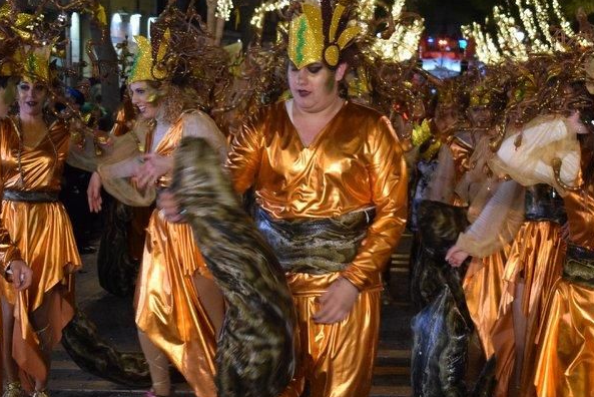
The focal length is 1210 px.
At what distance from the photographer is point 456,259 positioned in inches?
210

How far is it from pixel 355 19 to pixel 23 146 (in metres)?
2.44

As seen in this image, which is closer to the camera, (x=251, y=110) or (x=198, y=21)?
(x=251, y=110)

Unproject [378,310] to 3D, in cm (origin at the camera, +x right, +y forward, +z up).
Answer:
(34, 509, -47)

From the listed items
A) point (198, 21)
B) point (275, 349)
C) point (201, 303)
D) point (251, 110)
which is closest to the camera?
point (275, 349)

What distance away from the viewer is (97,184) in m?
7.51

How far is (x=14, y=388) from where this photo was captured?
7407 millimetres

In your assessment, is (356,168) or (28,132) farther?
(28,132)

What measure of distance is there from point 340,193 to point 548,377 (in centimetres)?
113

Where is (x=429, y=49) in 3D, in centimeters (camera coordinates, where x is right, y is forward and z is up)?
(679, 6237, 764)

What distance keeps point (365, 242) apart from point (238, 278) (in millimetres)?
623

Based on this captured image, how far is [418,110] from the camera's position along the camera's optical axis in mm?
8914

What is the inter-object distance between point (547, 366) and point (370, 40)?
1660 mm

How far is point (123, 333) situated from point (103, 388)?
210cm

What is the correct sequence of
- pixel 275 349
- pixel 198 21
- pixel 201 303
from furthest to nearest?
pixel 198 21 → pixel 201 303 → pixel 275 349

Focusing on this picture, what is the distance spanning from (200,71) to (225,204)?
3012 millimetres

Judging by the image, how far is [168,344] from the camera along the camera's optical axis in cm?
690

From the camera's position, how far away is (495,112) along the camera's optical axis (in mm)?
7449

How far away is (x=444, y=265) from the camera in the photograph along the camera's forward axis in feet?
24.8

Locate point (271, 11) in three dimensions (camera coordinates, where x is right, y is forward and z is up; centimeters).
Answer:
(-13, 638, 97)

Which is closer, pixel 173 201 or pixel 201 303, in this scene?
pixel 173 201

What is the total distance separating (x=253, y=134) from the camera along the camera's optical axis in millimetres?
5150

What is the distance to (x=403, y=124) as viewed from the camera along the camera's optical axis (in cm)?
891
